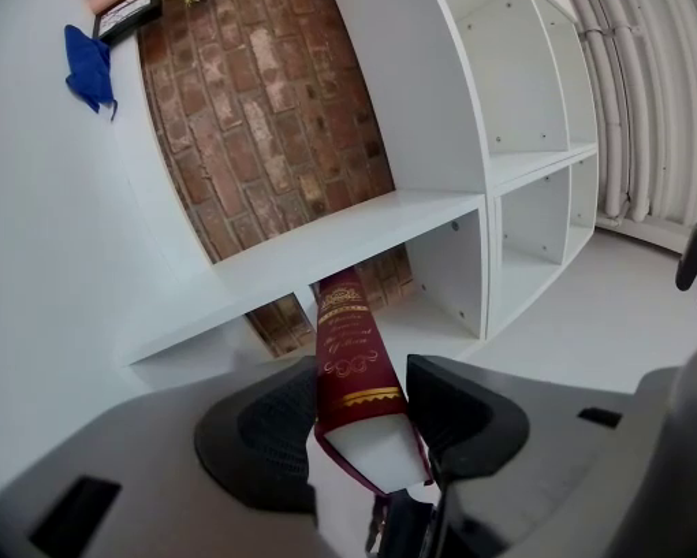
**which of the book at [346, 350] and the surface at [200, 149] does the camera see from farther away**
surface at [200, 149]

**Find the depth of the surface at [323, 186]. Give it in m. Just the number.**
0.432

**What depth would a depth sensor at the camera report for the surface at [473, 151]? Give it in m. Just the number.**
0.196

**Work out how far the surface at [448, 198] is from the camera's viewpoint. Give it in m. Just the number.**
0.239

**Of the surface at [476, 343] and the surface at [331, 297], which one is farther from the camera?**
surface at [476, 343]

